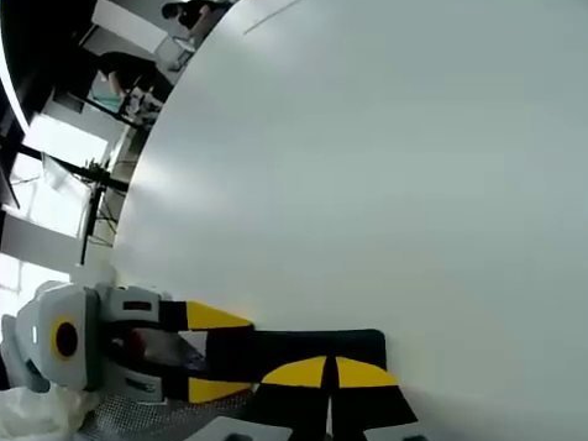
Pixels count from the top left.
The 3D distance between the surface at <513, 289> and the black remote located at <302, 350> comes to 4.6 in.
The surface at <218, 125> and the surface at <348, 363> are 13.4 in apart.
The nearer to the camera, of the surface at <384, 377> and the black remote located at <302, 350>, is the surface at <384, 377>.
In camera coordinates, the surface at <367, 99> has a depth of 6.9 in.
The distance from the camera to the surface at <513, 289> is 3.3 in.
